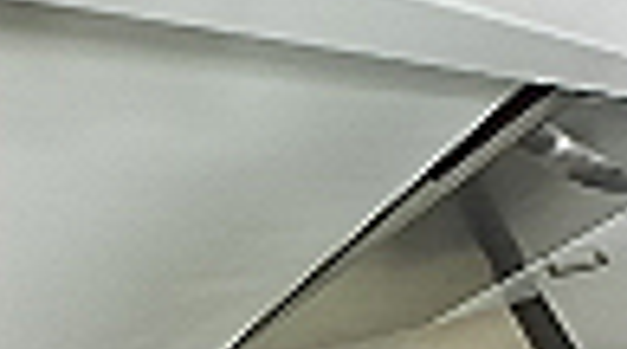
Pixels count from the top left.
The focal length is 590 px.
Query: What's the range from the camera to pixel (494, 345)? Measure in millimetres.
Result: 1590 millimetres
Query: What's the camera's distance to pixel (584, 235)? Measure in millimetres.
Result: 1100 millimetres
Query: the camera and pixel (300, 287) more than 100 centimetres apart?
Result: no
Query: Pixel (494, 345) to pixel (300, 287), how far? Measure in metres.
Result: 1.055 metres
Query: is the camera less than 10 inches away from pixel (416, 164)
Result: no
